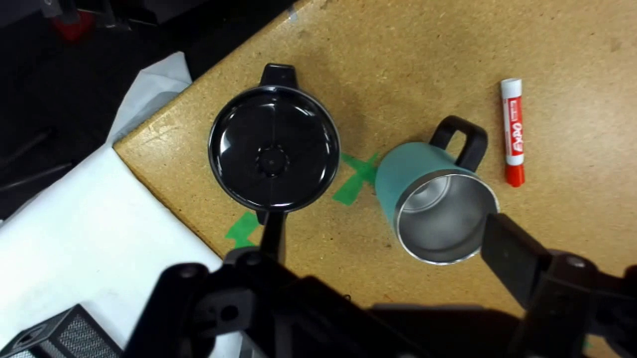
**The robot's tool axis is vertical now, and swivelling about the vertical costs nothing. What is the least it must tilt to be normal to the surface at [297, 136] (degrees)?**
3°.

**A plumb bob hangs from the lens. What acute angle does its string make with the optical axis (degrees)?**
21°.

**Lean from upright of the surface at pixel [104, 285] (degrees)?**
89°.

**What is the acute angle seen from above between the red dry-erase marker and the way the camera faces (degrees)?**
10°.

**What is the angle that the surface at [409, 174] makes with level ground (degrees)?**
90°.

